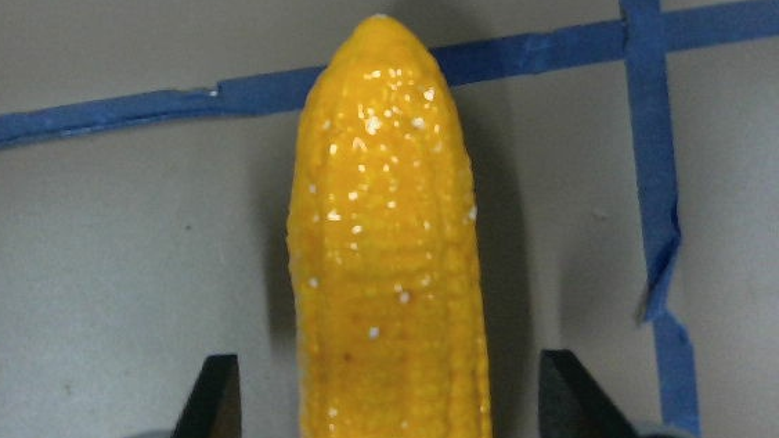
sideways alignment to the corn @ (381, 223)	0.3 cm left
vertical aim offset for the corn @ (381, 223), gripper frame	4.5 cm up
